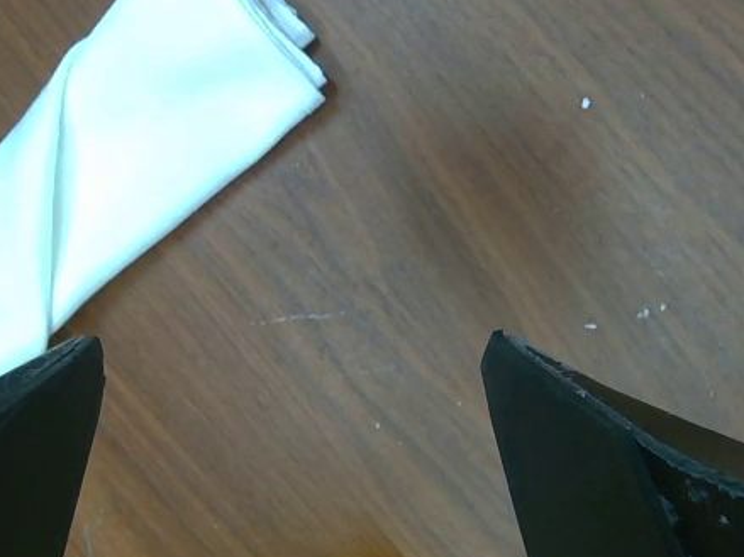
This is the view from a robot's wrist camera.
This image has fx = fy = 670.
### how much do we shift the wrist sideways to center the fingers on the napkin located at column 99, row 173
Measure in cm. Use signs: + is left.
8.7

